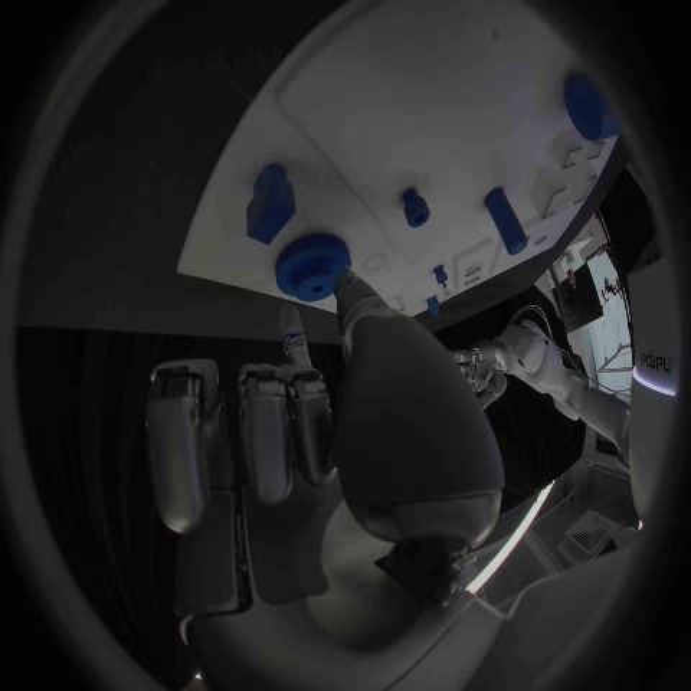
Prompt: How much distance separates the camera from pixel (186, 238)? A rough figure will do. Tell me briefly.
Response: The distance from the camera to pixel (186, 238) is 9cm.

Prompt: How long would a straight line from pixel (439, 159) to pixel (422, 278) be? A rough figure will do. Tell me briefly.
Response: Taking depth into account, pixel (439, 159) and pixel (422, 278) are 17cm apart.

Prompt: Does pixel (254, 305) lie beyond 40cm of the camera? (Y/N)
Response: N

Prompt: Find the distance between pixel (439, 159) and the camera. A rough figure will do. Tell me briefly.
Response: Pixel (439, 159) has a depth from the camera of 7cm.

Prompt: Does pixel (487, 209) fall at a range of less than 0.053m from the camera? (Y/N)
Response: N

